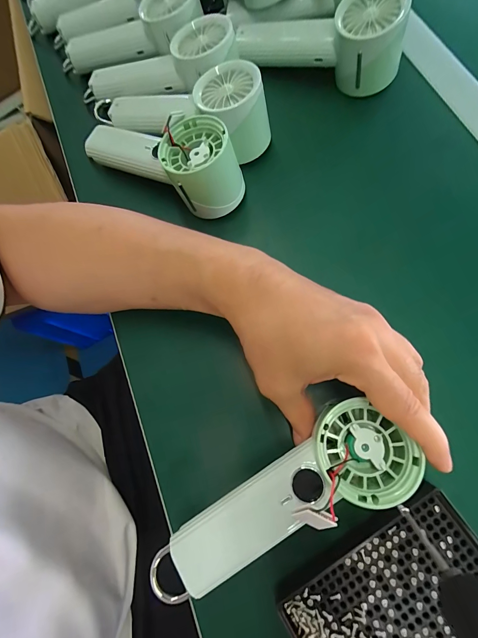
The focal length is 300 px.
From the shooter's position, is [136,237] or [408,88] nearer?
[136,237]

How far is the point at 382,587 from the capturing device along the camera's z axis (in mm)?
203

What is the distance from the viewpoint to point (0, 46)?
0.611 metres

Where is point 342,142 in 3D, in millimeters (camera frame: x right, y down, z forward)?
(119, -203, 345)

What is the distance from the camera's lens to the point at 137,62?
0.332 m

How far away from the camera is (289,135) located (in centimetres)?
33.2

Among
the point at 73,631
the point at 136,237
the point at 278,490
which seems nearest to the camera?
the point at 278,490

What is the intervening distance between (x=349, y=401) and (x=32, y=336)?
1.179 m

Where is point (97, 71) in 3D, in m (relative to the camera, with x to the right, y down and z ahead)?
(-0.157, -0.277, 0.339)

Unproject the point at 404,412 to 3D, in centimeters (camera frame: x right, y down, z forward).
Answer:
(9.2, 5.2, 16.9)

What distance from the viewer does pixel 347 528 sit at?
0.226 meters

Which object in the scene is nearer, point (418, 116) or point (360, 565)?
point (360, 565)

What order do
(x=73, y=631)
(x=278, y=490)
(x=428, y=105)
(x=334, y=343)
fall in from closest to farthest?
(x=334, y=343) < (x=278, y=490) < (x=73, y=631) < (x=428, y=105)

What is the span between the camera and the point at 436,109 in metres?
0.302

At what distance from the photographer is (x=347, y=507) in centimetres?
23.1

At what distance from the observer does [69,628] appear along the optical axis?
25.4cm

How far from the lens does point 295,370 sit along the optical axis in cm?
17.7

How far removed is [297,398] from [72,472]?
0.787 feet

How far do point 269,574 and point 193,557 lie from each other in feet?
0.222

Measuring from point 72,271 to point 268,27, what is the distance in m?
0.336

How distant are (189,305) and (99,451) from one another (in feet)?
0.957

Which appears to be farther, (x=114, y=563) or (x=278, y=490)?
(x=114, y=563)

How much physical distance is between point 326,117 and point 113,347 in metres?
1.058
